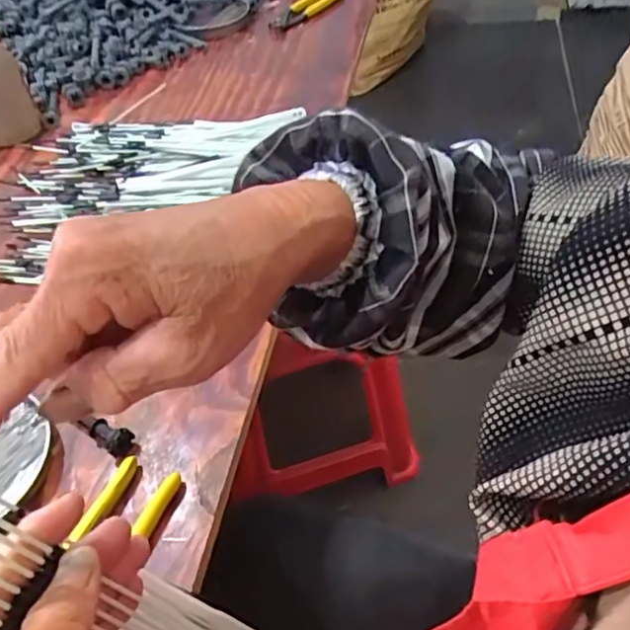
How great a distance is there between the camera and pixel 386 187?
0.25 meters

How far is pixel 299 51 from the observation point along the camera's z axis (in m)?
0.86

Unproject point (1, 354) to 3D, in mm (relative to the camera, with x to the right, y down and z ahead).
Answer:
(-105, 14, 193)

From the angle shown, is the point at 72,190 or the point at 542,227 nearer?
the point at 542,227

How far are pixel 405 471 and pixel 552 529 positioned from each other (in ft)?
3.15

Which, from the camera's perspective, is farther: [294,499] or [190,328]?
[294,499]

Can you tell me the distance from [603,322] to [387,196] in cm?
10.3

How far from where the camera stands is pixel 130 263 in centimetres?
19.4

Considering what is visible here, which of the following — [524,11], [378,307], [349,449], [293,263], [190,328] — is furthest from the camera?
[524,11]

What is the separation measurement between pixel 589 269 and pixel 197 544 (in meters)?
0.29

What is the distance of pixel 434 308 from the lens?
0.32m

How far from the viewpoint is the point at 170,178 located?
1.916ft

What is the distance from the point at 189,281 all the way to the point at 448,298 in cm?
16.2

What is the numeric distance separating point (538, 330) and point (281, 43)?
0.75 meters

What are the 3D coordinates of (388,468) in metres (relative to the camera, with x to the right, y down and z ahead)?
(0.144, 0.301, 1.119)

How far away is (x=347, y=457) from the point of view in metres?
1.06

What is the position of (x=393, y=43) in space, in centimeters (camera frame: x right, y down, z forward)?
(27.7, -95.6, 211.0)

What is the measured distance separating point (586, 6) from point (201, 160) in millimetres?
2108

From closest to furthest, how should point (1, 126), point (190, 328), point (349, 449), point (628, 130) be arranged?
point (190, 328), point (1, 126), point (349, 449), point (628, 130)

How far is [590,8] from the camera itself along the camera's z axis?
213.6 cm

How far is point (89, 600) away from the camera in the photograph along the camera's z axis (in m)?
0.23

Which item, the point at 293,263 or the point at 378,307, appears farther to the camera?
the point at 378,307

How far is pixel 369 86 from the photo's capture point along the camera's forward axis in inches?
86.25
